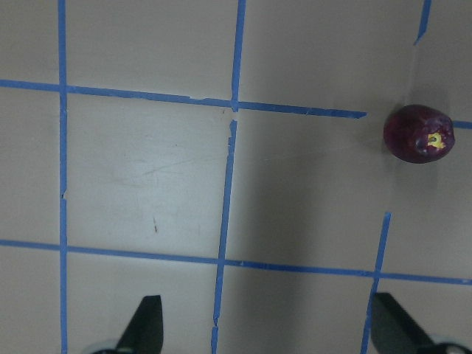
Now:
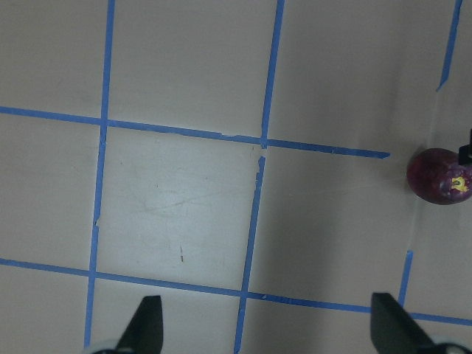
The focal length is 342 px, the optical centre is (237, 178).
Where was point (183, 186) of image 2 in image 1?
[152, 154]
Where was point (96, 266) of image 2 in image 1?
[66, 240]
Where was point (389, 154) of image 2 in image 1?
[365, 113]
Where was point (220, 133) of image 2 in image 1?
[188, 97]
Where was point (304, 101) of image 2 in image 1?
[276, 59]
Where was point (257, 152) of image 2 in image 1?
[228, 115]
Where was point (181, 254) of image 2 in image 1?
[155, 225]
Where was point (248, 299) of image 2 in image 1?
[225, 266]
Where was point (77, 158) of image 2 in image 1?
[37, 128]
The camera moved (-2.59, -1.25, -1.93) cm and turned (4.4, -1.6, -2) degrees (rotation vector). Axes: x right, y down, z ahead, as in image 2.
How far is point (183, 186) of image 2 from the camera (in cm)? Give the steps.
In image 1: (152, 154)
Lens distortion: small
Without the rotation = (152, 154) rotated by (-4.4, 1.6, 2) degrees = (163, 178)
Parallax in x = 163 - 183 = -20 px
Pixels from centre = 163 - 237 = -74 px
Depth = (focal length * move right - pixels from centre * move ahead) / parallax = (342 * (-2.59) - (-74) * (-1.93)) / (-20) = (-885.78 - 142.82) / (-20) = -1028.6 / (-20) = 51.4 cm
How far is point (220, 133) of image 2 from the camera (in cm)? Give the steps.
In image 1: (188, 97)
Lens distortion: small
Without the rotation = (188, 97) rotated by (-4.4, 1.6, 2) degrees = (201, 123)
Parallax in x = 201 - 220 = -19 px
Pixels from centre = 201 - 237 = -36 px
Depth = (focal length * move right - pixels from centre * move ahead) / parallax = (342 * (-2.59) - (-36) * (-1.93)) / (-19) = (-885.78 - 69.48) / (-19) = -955.26 / (-19) = 50.3 cm
